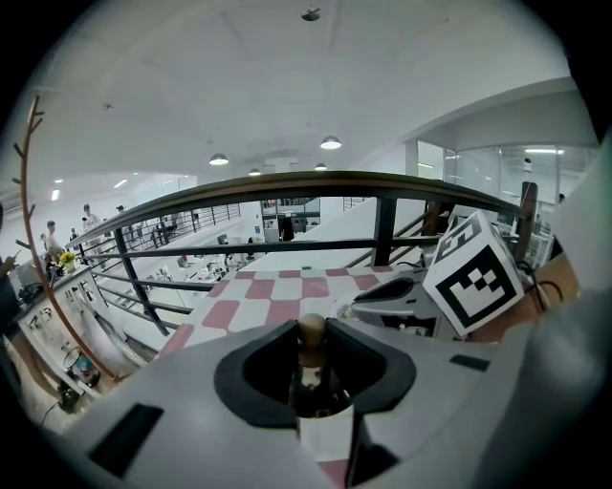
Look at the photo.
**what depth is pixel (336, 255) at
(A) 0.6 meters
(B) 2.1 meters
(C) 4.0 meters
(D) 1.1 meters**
B

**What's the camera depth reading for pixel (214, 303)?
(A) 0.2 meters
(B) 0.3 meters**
B

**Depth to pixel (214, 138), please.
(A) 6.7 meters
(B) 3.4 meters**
B

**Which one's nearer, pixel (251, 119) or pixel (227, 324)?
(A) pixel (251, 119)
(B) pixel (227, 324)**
B

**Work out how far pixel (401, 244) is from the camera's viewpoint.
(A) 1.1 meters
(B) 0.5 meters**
B

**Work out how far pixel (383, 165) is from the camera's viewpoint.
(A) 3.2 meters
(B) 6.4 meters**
A

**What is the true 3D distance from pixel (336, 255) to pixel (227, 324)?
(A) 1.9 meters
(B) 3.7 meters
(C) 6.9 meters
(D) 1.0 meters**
A

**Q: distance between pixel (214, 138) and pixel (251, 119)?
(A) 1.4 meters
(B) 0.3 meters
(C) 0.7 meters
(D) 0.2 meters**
A

